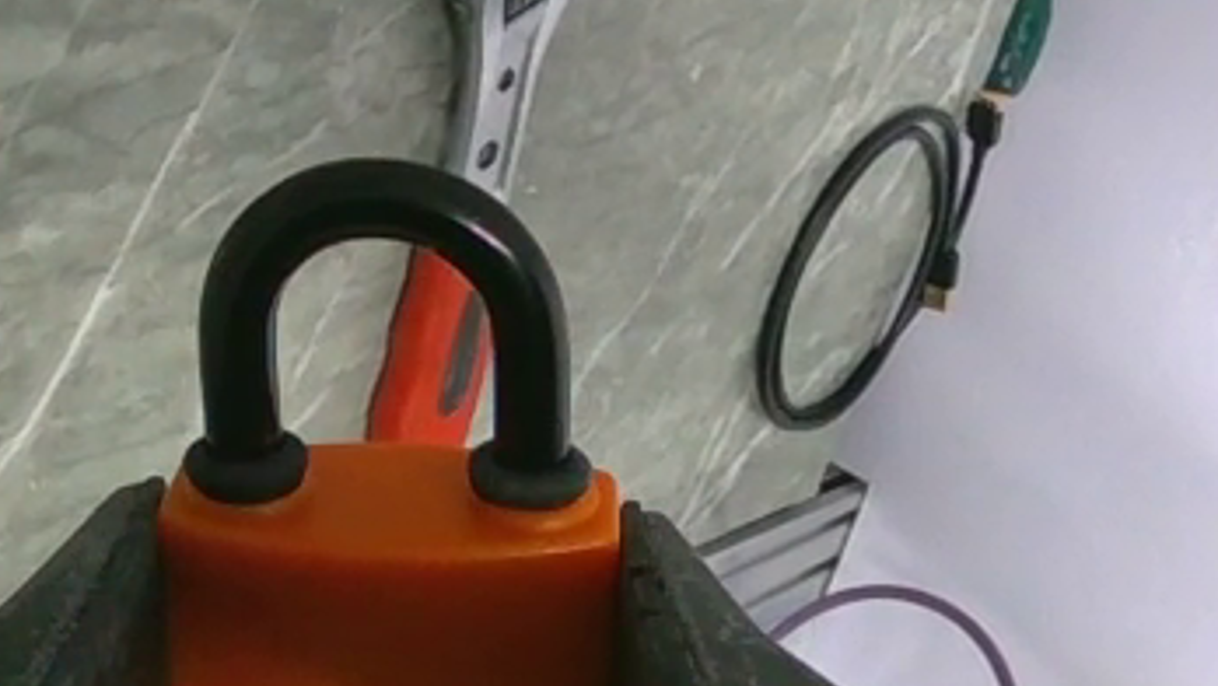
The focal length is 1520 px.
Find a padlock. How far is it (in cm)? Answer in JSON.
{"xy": [383, 572], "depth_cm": 13.1}
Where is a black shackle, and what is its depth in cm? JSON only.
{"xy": [341, 204], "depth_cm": 12.5}
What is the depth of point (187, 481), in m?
0.14
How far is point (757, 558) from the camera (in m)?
0.72
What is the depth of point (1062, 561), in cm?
73.3
